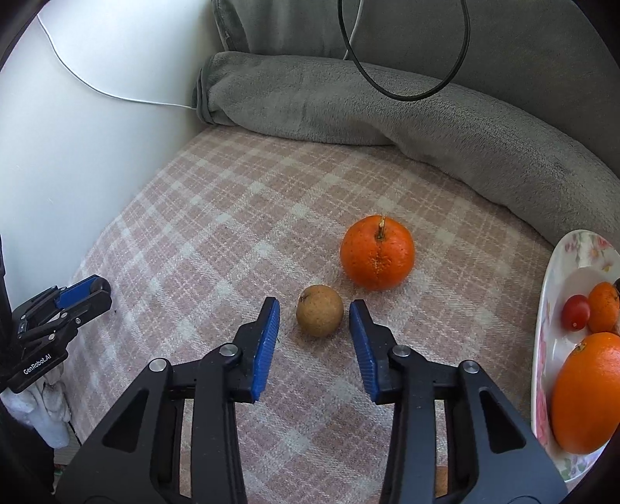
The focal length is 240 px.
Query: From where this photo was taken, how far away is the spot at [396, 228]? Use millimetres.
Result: About 117 millimetres
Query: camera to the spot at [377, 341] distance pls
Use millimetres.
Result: About 85 millimetres
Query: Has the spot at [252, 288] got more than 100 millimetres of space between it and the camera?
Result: Yep
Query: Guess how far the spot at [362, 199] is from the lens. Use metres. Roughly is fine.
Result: About 0.17 metres
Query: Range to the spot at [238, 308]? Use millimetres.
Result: About 141 millimetres
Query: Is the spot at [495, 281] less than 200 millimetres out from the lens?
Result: Yep
